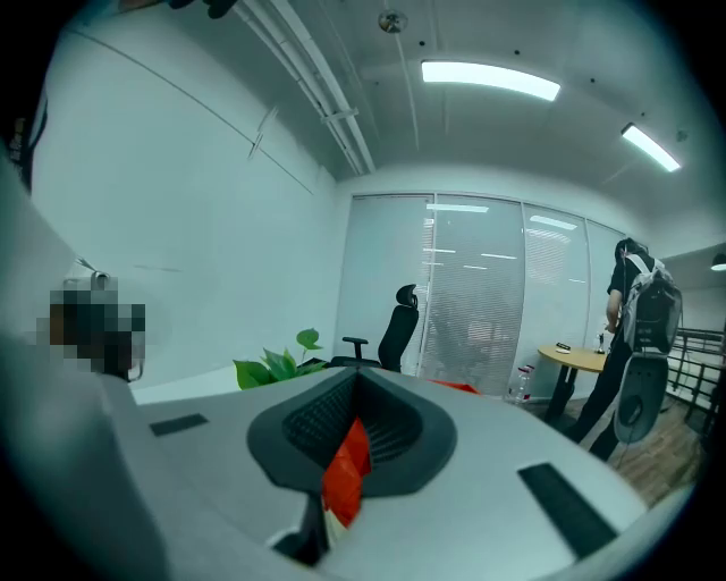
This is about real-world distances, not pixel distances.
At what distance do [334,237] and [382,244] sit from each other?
0.67 m

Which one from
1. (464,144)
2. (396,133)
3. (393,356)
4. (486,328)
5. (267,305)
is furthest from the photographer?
(396,133)

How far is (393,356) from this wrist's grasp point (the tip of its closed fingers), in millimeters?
1168

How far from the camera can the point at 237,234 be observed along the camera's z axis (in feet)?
3.56

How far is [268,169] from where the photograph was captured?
1.22 metres

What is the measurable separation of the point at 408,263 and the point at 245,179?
5.851ft

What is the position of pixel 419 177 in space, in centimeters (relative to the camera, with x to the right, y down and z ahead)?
(74.9, -137.6, 193.5)

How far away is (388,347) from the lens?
4.276 ft

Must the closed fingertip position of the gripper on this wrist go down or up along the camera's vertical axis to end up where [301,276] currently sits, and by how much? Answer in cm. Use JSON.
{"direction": "up", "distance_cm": 13.7}

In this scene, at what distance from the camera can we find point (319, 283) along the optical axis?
2137 millimetres

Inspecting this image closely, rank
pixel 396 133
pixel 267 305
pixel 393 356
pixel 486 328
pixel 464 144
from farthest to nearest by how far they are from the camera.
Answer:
pixel 396 133
pixel 464 144
pixel 486 328
pixel 267 305
pixel 393 356

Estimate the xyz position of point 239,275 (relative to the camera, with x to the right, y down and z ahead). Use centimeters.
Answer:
(-92.4, -6.7, 114.0)

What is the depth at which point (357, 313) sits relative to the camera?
2.08m

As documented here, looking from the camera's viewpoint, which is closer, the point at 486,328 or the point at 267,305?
the point at 267,305

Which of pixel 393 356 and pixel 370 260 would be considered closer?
pixel 393 356

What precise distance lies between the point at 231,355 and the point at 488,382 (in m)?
2.55

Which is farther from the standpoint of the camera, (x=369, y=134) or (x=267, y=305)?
(x=369, y=134)

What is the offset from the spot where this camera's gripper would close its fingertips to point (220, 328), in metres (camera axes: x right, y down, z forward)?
(-1.003, 0.268, 0.895)

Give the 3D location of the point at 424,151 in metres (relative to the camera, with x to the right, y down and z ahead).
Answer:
(0.877, -1.828, 1.923)

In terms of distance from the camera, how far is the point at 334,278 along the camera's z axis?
85.62 inches

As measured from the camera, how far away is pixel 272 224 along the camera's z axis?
1382 mm

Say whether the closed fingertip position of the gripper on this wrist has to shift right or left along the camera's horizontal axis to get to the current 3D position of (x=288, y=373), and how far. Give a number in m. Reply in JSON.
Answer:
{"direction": "left", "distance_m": 0.137}

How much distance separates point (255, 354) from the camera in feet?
4.24

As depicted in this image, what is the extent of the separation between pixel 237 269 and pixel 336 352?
1546mm

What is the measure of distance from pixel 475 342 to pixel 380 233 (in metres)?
1.68

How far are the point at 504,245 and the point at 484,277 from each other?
0.44 meters

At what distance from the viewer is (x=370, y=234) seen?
2094 mm
